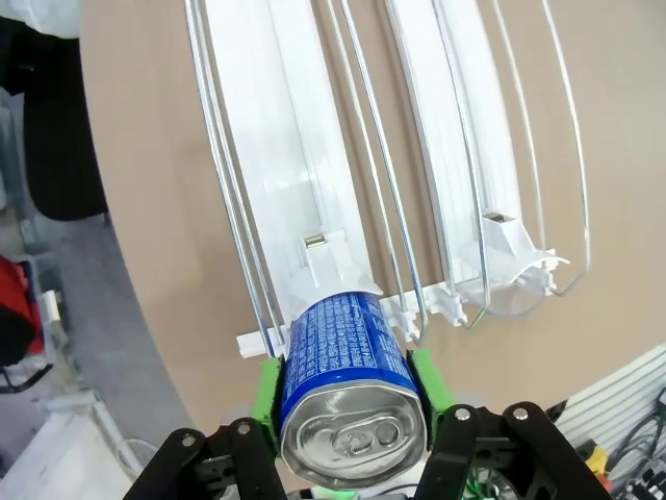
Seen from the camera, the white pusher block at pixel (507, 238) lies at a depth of 20.8 cm.
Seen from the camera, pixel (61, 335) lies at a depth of 104.5 cm.
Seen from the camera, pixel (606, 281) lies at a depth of 28.2 cm.
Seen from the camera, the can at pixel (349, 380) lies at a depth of 10.7 cm.
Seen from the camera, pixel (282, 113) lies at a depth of 21.8 cm.
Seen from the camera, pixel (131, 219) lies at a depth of 22.7 cm.
